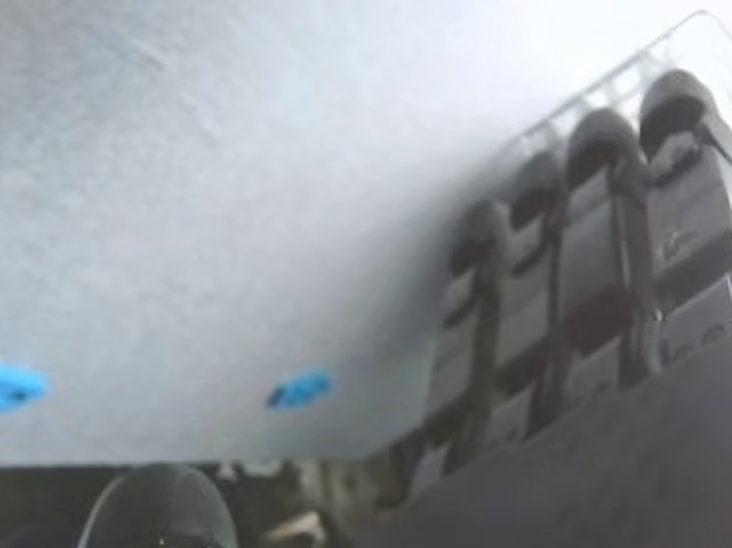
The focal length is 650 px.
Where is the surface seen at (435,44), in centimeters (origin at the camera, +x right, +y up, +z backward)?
(2.9, 9.4, -28.1)

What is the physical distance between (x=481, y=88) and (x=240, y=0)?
0.129 m

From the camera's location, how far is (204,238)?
1.097ft

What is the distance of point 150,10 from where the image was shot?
0.221 meters

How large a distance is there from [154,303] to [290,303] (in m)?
0.090

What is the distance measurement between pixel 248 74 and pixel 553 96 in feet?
0.557

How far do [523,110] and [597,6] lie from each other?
6.4cm

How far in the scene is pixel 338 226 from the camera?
1.230ft

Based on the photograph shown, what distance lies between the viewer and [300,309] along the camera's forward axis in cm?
44.6

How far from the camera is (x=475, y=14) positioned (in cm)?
27.5

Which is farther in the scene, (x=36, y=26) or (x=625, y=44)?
(x=625, y=44)

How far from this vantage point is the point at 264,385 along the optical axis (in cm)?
53.1

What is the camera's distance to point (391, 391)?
28.04 inches

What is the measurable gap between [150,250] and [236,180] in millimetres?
54

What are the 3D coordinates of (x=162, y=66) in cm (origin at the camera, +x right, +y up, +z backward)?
(-6.5, 6.7, -24.1)

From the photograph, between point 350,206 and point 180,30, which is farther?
point 350,206

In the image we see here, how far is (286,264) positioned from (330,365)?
197mm

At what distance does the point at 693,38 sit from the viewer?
35.7 cm

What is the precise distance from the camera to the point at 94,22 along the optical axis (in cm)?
21.8

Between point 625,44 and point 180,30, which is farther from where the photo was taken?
point 625,44

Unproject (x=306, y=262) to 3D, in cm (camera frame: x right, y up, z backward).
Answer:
(-3.3, 0.6, -39.4)
